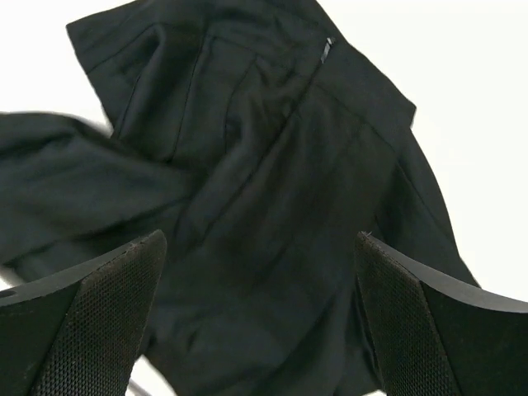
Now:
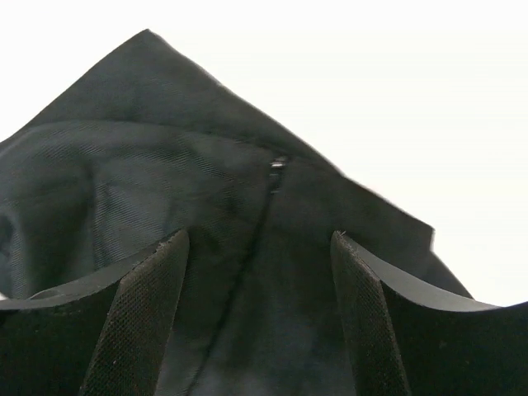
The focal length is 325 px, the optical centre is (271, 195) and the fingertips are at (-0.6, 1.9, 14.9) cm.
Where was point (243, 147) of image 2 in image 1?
[310, 26]
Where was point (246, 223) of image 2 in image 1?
[300, 78]
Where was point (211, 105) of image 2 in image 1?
out of view
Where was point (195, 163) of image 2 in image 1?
[276, 33]
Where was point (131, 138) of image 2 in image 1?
[241, 7]
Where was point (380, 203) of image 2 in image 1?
[386, 82]
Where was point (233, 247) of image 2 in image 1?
[288, 94]
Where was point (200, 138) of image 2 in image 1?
[284, 15]
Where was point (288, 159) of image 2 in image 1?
[335, 40]
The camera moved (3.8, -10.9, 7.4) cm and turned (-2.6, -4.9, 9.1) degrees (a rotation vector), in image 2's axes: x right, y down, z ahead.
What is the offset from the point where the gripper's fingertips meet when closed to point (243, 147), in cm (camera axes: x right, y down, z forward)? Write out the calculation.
Match in image 1: (310, 26)
Lens distortion: small
Without the rotation = (310, 26) rotated by (2.6, 4.9, -9.1) degrees = (310, -2)
Disparity in y = -2 - 147 = -149 px
Pixels from centre = -2 - 195 = -197 px
Depth = (focal length * move down - pixels from centre * move ahead) / disparity = (325 * (-10.9) - (-197) * 7.4) / (-149) = (-3542.5 - (-1457.8)) / (-149) = -2084.7 / (-149) = 14.0 cm
Right of the camera = (x - centre x) * depth / focal length = (243 - 271) * 14.0 / 325 = -1.2 cm
Down from the camera = (y - centre y) * depth / focal length = (147 - 195) * 14.0 / 325 = -2.1 cm
Offset = (right, down, depth) - fingertips = (-1.2, -2.1, 14.0) - (-0.6, 1.9, 14.9) = (-0.6, -4.0, -0.9) cm
Is that point where the fingertips would close? no
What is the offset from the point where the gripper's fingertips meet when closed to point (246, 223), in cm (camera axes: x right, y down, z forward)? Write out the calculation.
Match in image 1: (300, 78)
Lens distortion: small
Without the rotation = (300, 78) rotated by (2.6, 4.9, -9.1) degrees = (308, 54)
Disparity in y = 54 - 223 = -169 px
Pixels from centre = 54 - 195 = -141 px
Depth = (focal length * move down - pixels from centre * move ahead) / disparity = (325 * (-10.9) - (-141) * 7.4) / (-169) = (-3542.5 - (-1043.4)) / (-169) = -2499.1 / (-169) = 14.8 cm
Right of the camera = (x - centre x) * depth / focal length = (246 - 271) * 14.8 / 325 = -1.1 cm
Down from the camera = (y - centre y) * depth / focal length = (223 - 195) * 14.8 / 325 = 1.3 cm
Offset = (right, down, depth) - fingertips = (-1.1, 1.3, 14.8) - (-0.6, 1.9, 14.9) = (-0.5, -0.6, -0.1) cm
Is that point where the fingertips would close? yes
